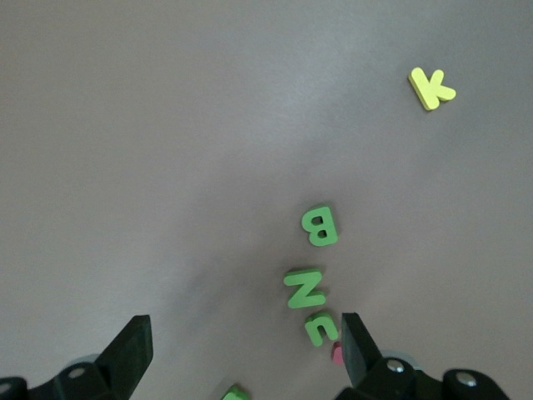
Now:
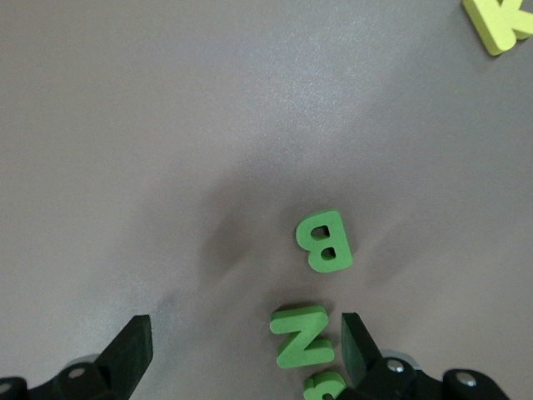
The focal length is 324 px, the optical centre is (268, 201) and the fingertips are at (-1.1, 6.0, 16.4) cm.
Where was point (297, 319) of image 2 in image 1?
[301, 276]
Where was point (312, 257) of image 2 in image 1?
[312, 236]
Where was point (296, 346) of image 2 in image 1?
[301, 293]
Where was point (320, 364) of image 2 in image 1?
[316, 306]
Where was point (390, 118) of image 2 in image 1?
[362, 148]
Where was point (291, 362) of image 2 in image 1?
[297, 304]
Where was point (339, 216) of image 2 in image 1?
[329, 210]
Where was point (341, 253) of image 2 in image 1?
[330, 234]
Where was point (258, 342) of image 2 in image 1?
[275, 292]
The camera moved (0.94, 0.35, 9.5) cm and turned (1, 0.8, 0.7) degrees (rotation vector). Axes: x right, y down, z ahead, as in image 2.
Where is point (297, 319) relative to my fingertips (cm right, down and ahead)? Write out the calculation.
Match in image 1: (301, 276)
Lens distortion: small
Corrected for the turn = (301, 276) rotated by (-1, -0.8, -0.7) degrees = (298, 281)
Disparity in y = 281 − 319 = -38 px
Pixels from centre = 281 − 201 = 80 px
Depth = (focal length × move down − pixels from centre × move ahead) ÷ disparity = (324 × 0.35 − 80 × 9.5) ÷ (-38) = (113.4 − 760) ÷ (-38) = -646.6 ÷ (-38) = 17.0 cm
Right of the camera = (x − centre x) × depth ÷ focal length = (297 − 268) × 17.0 ÷ 324 = 1.5 cm
Down from the camera = (y − centre y) × depth ÷ focal length = (319 − 201) × 17.0 ÷ 324 = 6.2 cm
From the fingertips = (right, down, depth) − fingertips = (1.5, 6.2, 17.0) − (-1.1, 6.0, 16.4) = (2.6, 0.2, 0.6) cm
If I closed now, would that point be between the fingertips? maybe
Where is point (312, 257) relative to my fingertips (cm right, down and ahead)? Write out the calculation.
Match in image 1: (312, 236)
Lens distortion: small
Corrected for the turn = (312, 236) rotated by (-1, -0.8, -0.7) degrees = (308, 241)
Disparity in y = 241 − 257 = -16 px
Pixels from centre = 241 − 201 = 40 px
Depth = (focal length × move down − pixels from centre × move ahead) ÷ disparity = (324 × 0.35 − 40 × 9.5) ÷ (-16) = (113.4 − 380) ÷ (-16) = -266.6 ÷ (-16) = 16.7 cm
Right of the camera = (x − centre x) × depth ÷ focal length = (312 − 268) × 16.7 ÷ 324 = 2.3 cm
Down from the camera = (y − centre y) × depth ÷ focal length = (257 − 201) × 16.7 ÷ 324 = 2.9 cm
From the fingertips = (right, down, depth) − fingertips = (2.3, 2.9, 16.7) − (-1.1, 6.0, 16.4) = (3.4, -3.1, 0.3) cm
If I closed now, would that point be between the fingertips? no
